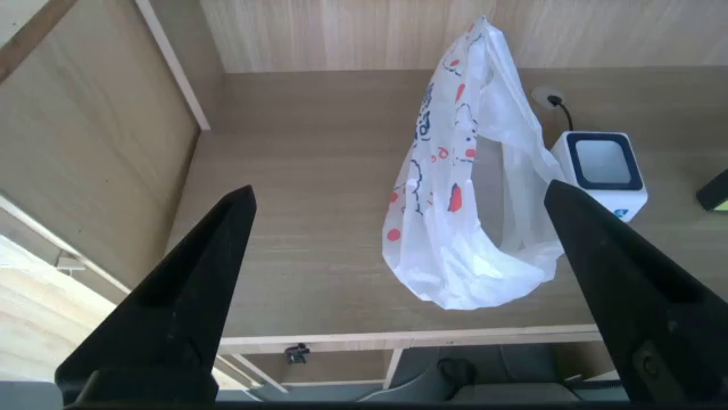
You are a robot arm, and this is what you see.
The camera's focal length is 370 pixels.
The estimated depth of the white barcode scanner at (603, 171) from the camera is 493 millimetres.
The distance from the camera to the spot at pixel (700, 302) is 77 millimetres.
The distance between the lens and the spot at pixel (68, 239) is 366 millimetres.
